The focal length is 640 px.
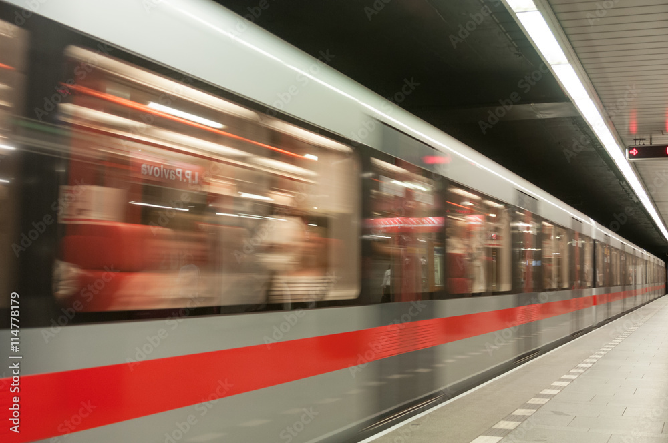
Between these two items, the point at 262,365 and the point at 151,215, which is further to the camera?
the point at 262,365

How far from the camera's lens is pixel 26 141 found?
2.77m

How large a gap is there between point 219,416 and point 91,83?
1.96m

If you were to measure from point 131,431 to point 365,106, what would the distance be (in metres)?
3.47

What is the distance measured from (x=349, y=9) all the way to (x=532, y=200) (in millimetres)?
4508

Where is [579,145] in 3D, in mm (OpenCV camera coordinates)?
(7519, -2343, 19750)

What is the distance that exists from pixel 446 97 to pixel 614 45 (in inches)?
218

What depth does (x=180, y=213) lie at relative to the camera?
3.55 metres

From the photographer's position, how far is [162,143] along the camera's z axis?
3.46 metres

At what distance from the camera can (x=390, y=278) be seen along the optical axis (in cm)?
589

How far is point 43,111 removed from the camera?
112 inches

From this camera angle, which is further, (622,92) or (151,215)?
(622,92)

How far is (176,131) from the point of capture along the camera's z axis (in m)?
3.55

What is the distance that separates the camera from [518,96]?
1414 centimetres

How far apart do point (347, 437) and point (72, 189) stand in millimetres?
3194

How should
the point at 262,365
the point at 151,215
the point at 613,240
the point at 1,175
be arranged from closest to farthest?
1. the point at 1,175
2. the point at 151,215
3. the point at 262,365
4. the point at 613,240

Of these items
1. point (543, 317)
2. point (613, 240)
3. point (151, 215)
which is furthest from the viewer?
point (613, 240)

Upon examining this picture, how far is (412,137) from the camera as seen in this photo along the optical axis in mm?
6520

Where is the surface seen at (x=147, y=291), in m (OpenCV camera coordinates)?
(-0.96, 0.36, 3.32)

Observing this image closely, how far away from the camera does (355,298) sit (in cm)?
527

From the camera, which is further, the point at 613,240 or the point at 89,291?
the point at 613,240

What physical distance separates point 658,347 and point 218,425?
13.4 metres

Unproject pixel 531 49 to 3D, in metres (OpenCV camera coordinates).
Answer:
(3.49, -3.04, 11.39)
